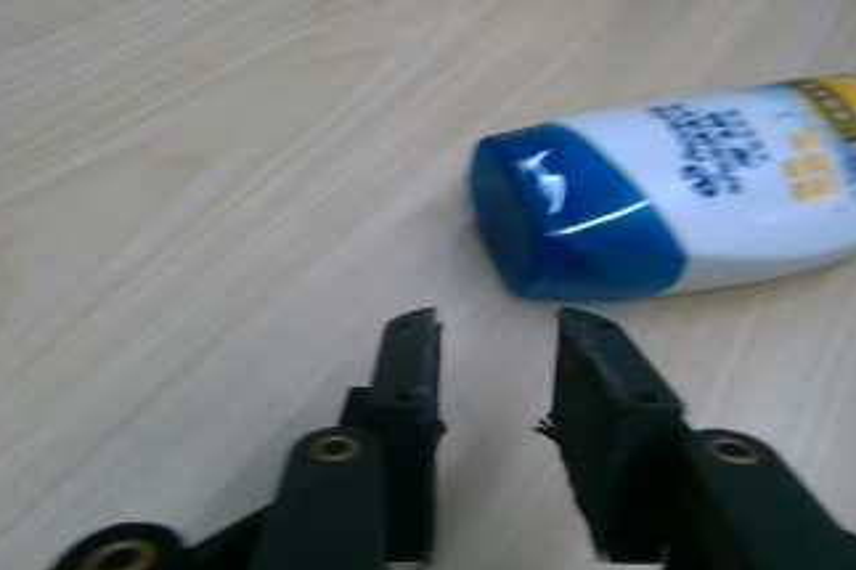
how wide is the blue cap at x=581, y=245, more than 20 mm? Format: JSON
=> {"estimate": true}
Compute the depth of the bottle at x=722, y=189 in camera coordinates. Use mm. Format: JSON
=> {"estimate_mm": 150}
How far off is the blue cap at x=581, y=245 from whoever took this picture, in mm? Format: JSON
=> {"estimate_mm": 143}
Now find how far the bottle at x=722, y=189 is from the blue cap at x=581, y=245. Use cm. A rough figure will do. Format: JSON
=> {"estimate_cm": 4}
